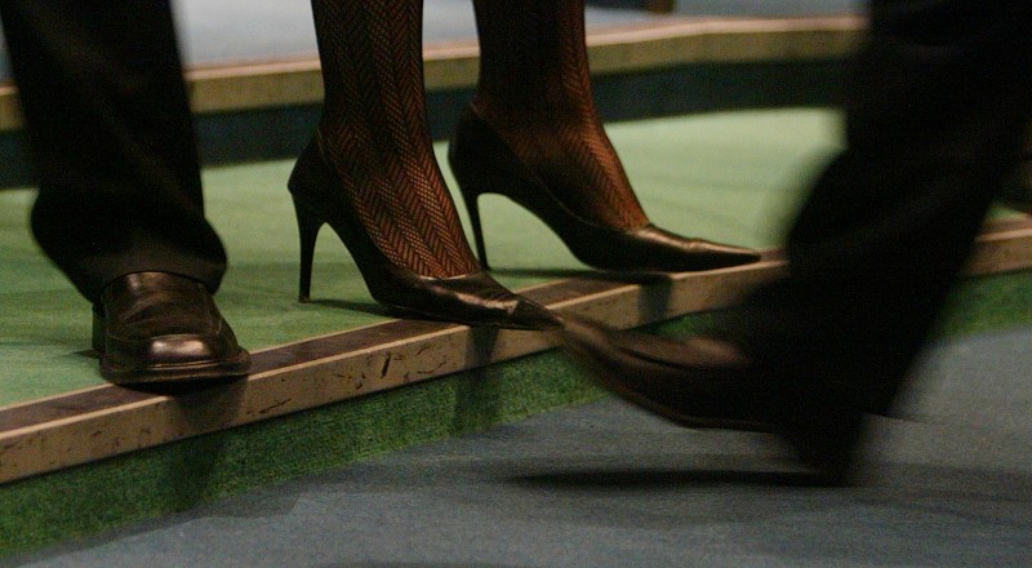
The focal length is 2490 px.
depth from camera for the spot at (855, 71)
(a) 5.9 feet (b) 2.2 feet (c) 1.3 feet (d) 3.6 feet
a
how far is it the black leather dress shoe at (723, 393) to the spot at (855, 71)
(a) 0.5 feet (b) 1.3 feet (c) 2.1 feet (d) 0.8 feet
d
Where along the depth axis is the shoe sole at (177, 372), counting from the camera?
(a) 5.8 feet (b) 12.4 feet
a
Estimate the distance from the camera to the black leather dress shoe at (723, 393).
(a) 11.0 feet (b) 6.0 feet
b
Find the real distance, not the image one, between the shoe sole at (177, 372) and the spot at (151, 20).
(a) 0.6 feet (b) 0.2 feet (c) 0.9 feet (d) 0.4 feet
c
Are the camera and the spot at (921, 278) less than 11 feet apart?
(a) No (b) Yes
b
